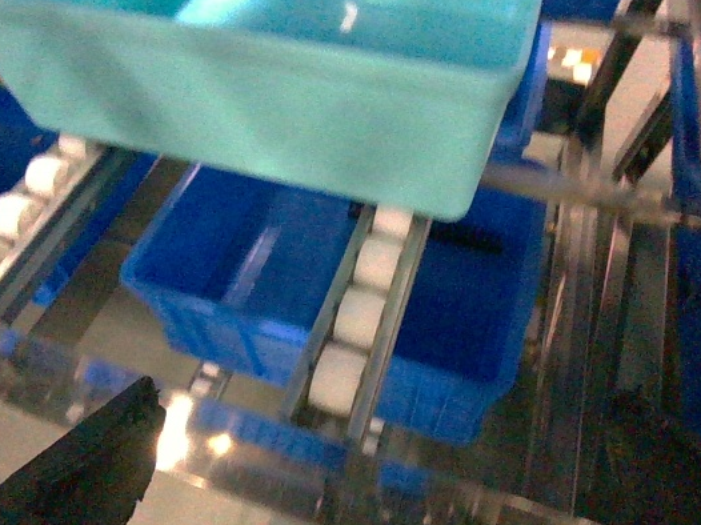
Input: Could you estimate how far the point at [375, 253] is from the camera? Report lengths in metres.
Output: Around 0.308 metres.
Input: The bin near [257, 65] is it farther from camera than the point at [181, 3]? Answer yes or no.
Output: No.
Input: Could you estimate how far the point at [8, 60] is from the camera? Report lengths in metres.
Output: Around 0.308 metres.
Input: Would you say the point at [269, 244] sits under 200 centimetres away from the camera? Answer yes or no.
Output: Yes.
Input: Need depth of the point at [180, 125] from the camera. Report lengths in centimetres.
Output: Around 31.7 centimetres.
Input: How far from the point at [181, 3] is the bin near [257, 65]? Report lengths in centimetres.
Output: Around 26.9 centimetres.
